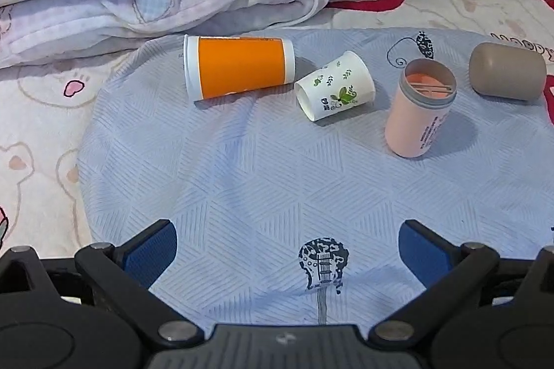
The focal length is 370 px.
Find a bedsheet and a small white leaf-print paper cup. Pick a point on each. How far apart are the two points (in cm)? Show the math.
Bedsheet: pixel (8, 179), depth ≈ 42.3 cm
Small white leaf-print paper cup: pixel (335, 93), depth ≈ 42.0 cm
Offset across the image ≈ 47.2 cm
Depth offset = 42.3 − 42.0 = 0.3 cm
Distance = √(offset across the image² + depth offset²) = √(47.2² + 0.3²) = 47.2 cm
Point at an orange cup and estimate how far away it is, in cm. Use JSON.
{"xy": [237, 74], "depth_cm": 44.1}
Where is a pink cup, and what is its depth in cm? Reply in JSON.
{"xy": [420, 112], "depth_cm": 34.6}
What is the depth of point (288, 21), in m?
0.570
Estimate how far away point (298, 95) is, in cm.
45.2
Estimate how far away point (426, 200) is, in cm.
39.2
